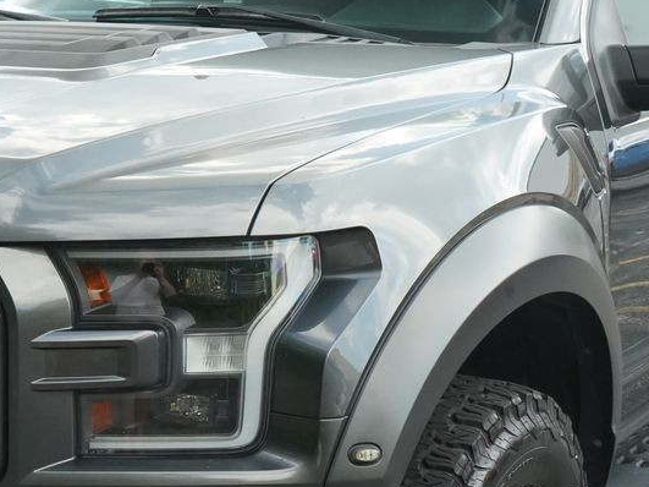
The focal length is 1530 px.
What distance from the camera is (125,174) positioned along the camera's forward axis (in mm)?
2306

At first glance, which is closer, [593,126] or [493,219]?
[493,219]

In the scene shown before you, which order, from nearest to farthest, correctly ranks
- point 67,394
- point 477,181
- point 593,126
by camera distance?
point 67,394, point 477,181, point 593,126

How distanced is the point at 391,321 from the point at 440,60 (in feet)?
2.79

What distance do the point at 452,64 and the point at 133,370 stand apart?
44.0 inches

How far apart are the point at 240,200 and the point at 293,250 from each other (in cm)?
11

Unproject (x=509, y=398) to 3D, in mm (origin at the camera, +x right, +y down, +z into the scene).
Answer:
(314, 267, 2677)

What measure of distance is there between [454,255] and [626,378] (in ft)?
3.25

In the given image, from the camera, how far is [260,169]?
2364 millimetres

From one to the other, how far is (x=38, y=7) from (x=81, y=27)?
38cm

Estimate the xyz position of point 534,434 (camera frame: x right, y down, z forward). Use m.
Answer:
(0.36, 0.33, 2.70)

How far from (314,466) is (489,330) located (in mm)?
535

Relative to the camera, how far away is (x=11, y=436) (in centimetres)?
217

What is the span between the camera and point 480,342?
9.02 ft

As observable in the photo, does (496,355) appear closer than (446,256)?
No

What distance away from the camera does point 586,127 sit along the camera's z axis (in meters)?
3.17

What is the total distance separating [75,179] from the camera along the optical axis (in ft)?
7.43

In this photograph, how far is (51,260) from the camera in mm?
2202

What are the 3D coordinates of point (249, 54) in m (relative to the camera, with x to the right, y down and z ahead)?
(-0.15, -0.38, 3.07)

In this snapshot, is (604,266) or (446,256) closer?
(446,256)

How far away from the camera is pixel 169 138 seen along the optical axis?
242 cm

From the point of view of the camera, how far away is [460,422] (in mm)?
2571

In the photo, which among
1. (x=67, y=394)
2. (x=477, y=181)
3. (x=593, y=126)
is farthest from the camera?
(x=593, y=126)
